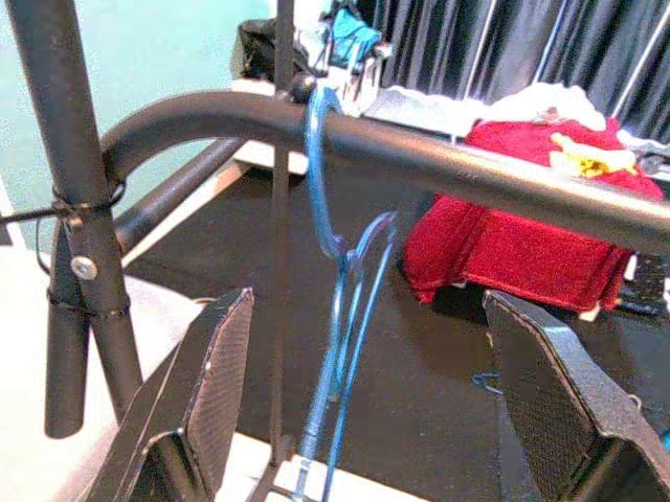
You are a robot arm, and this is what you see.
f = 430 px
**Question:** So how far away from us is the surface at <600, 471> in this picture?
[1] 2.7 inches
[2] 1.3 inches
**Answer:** [1]

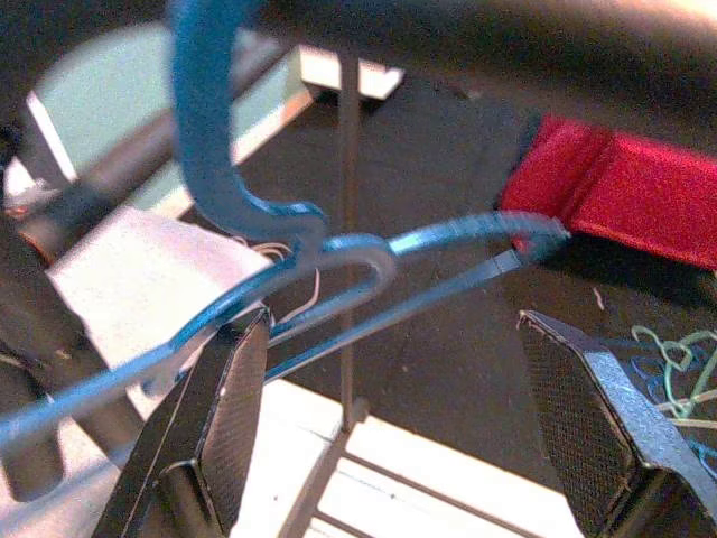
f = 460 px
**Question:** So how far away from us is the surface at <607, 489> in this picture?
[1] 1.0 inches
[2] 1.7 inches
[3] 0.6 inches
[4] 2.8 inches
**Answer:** [4]

